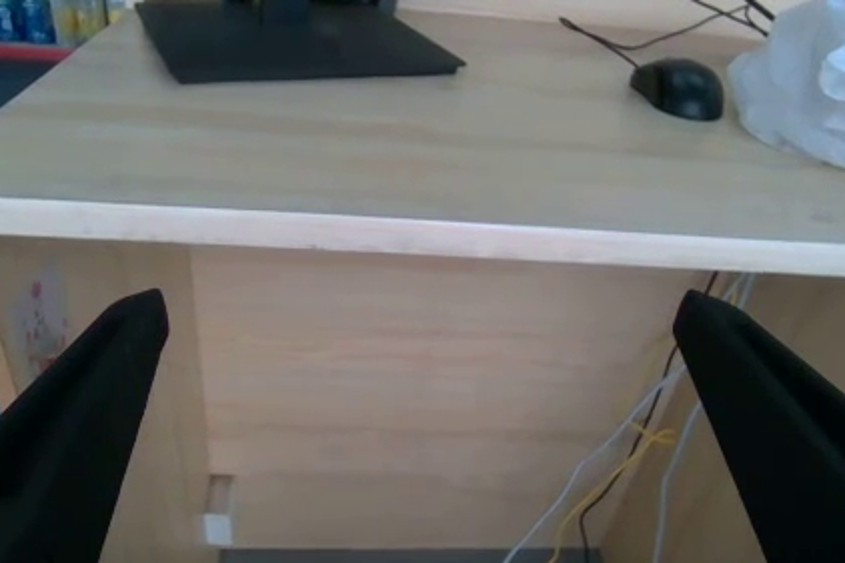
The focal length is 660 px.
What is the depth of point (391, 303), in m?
0.905
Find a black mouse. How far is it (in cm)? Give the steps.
Location: (679, 83)
Edge pixels: (633, 89), (721, 89)
Size in the image = 721 - 633 = 88 px
Physical size ≈ 6.4 cm
Distance = focal length · physical size / size in the image = 660 · 6.4 / 88 = 48.0 cm
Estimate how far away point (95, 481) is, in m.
0.096
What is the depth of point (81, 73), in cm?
43.0
